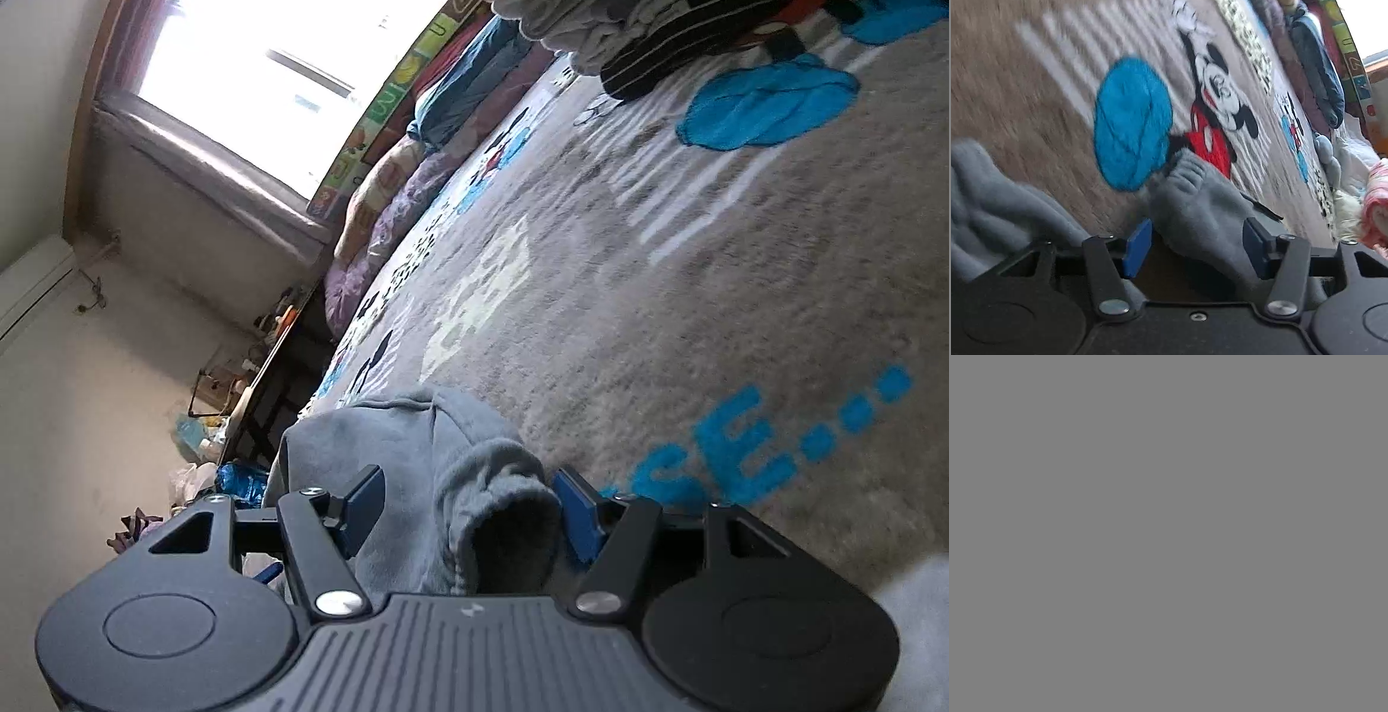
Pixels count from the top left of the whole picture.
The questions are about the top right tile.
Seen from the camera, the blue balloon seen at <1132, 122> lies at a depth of 8.3 in.
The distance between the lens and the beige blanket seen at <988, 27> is 4.9 in.
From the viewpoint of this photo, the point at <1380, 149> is 62.5 in away.
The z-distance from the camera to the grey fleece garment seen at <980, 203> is 4.1 in.
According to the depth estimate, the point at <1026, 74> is 5.6 in from the camera.
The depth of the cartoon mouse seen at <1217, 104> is 13.8 in.
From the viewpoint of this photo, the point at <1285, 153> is 22.3 in away.
